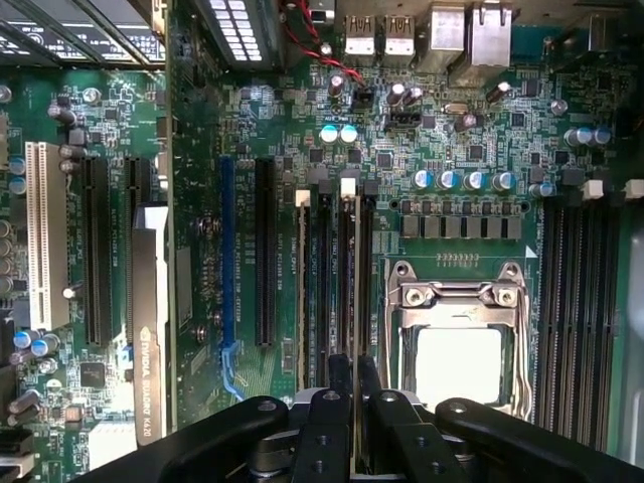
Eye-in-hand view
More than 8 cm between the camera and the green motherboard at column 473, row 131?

yes

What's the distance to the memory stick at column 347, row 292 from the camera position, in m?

0.195 m

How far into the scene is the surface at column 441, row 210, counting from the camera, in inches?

7.8 in

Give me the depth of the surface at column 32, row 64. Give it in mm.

185 mm

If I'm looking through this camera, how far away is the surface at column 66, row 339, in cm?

19.5 cm

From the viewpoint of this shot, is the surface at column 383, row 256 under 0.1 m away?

no

